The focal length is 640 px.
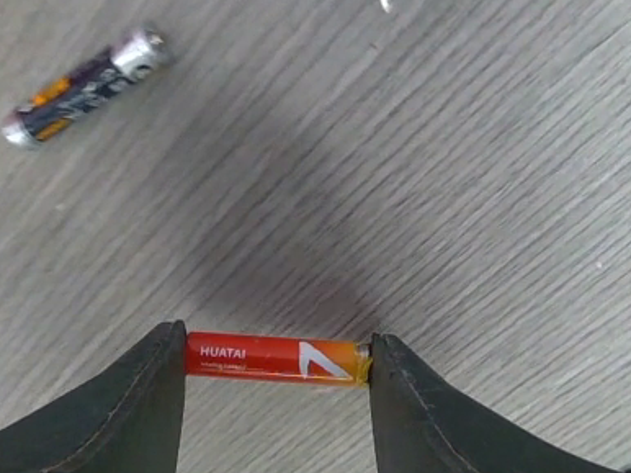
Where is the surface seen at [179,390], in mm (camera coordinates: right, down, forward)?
(-29, 33, 134)

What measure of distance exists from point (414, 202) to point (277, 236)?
3.3 centimetres

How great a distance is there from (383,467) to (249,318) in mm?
52

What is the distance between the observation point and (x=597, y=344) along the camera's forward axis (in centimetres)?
14.6

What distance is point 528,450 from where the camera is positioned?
81 millimetres

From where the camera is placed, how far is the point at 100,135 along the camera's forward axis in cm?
15.4

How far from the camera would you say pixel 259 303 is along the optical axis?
15.7cm

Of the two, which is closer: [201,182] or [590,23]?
[590,23]

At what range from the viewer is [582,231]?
0.141m

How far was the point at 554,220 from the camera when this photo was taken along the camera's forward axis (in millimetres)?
142

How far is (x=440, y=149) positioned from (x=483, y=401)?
6.1 centimetres

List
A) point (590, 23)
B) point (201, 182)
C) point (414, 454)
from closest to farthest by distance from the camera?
point (414, 454), point (590, 23), point (201, 182)

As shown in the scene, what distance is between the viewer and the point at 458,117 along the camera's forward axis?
0.140 m

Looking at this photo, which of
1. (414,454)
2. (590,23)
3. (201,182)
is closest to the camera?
(414,454)

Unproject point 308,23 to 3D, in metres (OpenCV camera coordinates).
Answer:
(-0.002, -0.046, 0.140)

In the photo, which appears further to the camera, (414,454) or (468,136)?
(468,136)

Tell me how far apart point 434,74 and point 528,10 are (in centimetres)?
2.2

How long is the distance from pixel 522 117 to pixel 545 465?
8.4cm

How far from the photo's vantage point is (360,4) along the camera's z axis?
138 millimetres

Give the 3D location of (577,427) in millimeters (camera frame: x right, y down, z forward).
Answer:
(62, 45, 152)

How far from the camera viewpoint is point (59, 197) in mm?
159

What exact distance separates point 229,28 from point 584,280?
0.316 feet

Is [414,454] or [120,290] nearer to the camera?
[414,454]
